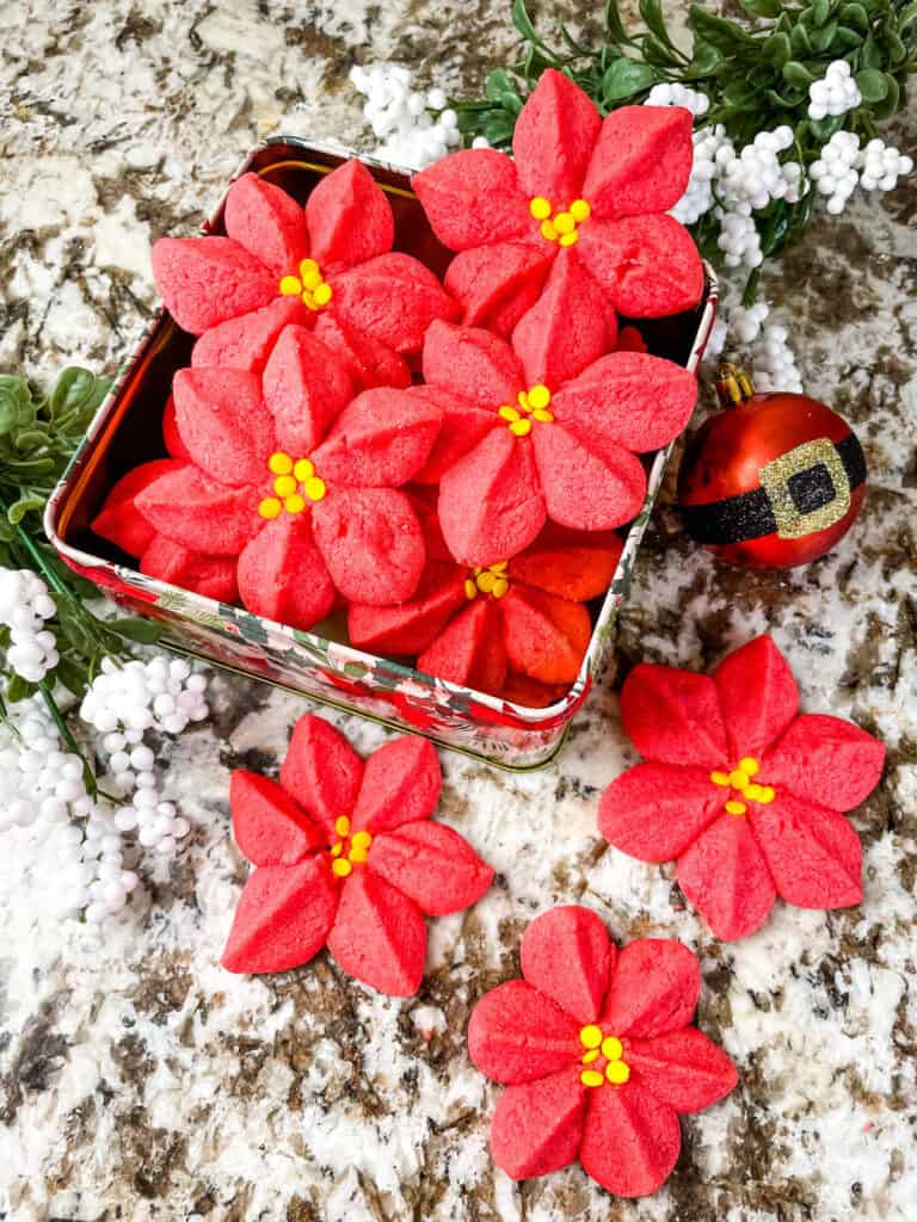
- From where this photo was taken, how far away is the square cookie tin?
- About 46.8 centimetres
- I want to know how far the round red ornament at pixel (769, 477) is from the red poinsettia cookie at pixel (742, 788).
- About 9.9 centimetres
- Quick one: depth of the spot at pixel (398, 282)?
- About 48.4 centimetres
